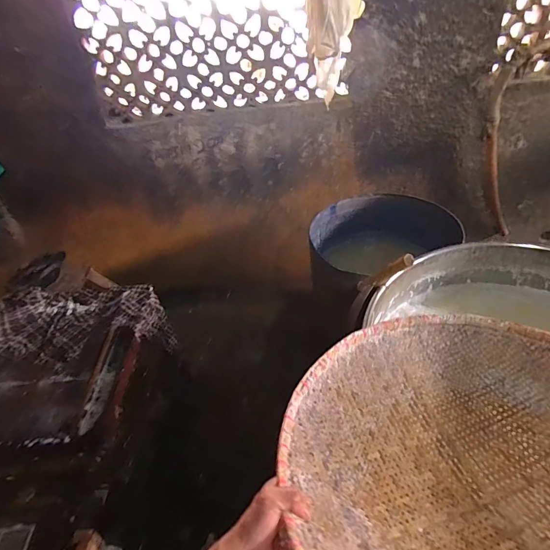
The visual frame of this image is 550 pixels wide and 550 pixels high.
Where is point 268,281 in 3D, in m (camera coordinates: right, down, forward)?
(-0.036, 0.031, 2.108)

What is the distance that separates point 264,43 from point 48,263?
1.305 meters

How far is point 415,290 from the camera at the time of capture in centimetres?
112.1

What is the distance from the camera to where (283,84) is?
161.8cm

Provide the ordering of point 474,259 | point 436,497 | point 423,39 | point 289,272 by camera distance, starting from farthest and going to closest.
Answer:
point 289,272, point 423,39, point 474,259, point 436,497

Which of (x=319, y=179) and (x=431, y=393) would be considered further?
(x=319, y=179)

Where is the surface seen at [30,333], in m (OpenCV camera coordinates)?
(-0.749, 0.176, 1.171)

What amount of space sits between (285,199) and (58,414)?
4.367 ft

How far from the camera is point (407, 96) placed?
62.82 inches

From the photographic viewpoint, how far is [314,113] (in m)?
1.683

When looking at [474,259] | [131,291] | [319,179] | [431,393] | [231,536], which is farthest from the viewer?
[319,179]

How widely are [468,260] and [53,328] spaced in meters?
1.283

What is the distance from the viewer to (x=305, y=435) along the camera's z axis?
572 millimetres

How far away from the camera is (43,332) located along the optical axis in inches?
46.31

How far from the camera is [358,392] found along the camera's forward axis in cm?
65.6

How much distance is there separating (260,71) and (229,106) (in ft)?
0.663

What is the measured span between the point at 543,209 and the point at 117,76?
214.5cm

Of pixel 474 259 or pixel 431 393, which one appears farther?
pixel 474 259

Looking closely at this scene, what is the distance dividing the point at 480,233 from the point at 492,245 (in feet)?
3.365

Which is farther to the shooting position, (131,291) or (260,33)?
(260,33)

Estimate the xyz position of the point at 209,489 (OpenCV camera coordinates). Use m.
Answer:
(-0.256, 0.834, 1.529)

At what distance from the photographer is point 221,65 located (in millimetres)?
1539

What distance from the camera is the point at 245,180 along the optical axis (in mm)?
1898
